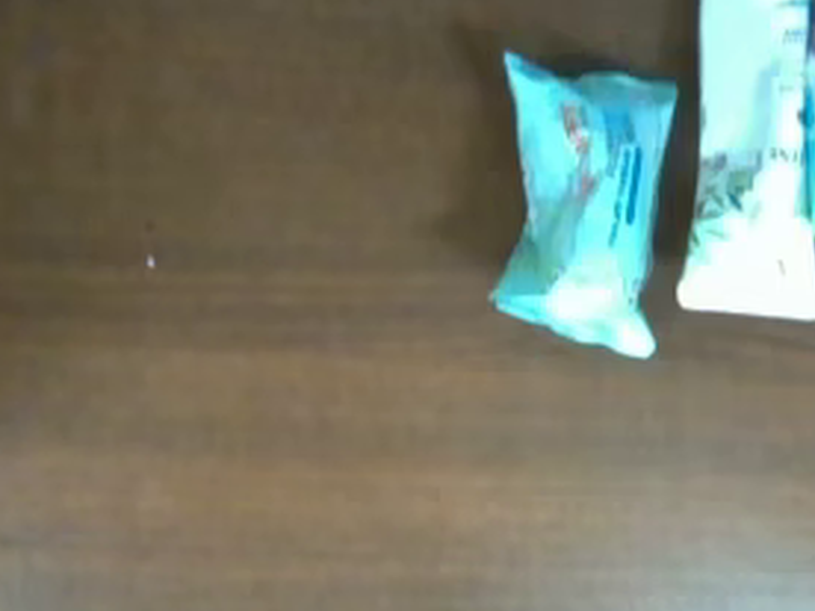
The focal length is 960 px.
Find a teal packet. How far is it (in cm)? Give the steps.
Location: (595, 119)
Endpoints: (568, 338), (591, 74)
Size in the image = √((591 - 568)² + (338 - 74)²) = 265 px
Physical size ≈ 11.3 cm
Distance from the camera = focal length · physical size / size in the image = 960 · 11.3 / 265 = 40.9 cm
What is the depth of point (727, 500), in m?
0.441
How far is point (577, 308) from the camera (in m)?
0.388
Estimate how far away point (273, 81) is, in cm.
41.8
